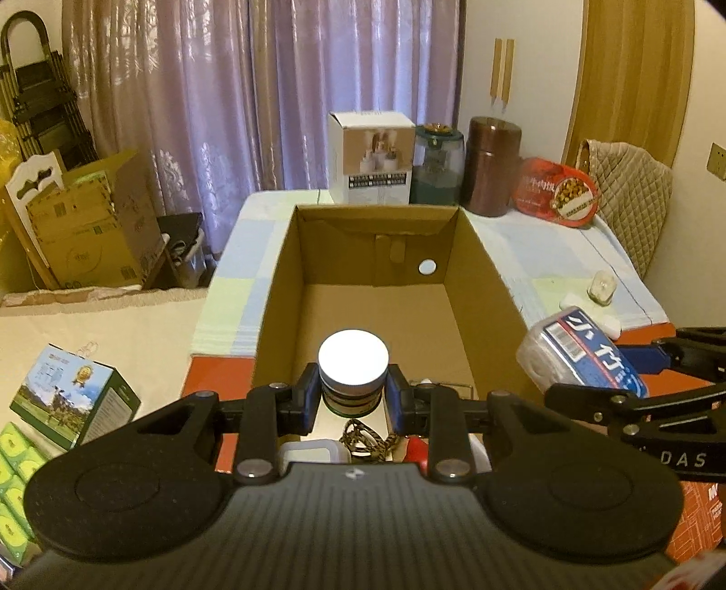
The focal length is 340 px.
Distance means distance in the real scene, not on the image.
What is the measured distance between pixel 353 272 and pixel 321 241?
2.51 inches

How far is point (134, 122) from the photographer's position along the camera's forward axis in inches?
47.18

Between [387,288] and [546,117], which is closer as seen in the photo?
[387,288]

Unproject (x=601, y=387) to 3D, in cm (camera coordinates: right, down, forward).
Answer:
(12.0, 4.8, 12.7)

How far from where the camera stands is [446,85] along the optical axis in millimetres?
1249

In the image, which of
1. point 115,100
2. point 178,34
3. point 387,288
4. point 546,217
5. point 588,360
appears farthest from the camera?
point 115,100

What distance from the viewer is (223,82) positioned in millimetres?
1177

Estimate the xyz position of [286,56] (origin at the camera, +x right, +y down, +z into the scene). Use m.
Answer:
(-0.280, -0.942, 1.125)

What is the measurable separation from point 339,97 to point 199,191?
2.654 ft

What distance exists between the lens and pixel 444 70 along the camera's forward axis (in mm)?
1204

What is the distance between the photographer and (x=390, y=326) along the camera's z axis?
1.384 ft

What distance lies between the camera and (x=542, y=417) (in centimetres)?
7.7

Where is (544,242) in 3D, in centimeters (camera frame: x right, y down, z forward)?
(36.9, -9.0, 58.4)

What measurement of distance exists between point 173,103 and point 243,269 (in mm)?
1228

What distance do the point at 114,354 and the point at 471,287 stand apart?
82.3 centimetres

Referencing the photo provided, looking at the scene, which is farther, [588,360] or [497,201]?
[497,201]

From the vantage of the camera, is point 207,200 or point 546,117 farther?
point 207,200

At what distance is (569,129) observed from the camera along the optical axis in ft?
2.075

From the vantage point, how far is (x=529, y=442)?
6.3cm

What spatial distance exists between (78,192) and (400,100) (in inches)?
49.70

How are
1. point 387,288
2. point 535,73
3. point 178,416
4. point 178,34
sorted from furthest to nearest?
point 178,34 > point 535,73 > point 387,288 > point 178,416

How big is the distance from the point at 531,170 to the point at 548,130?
0.775 ft

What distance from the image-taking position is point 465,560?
0.120ft
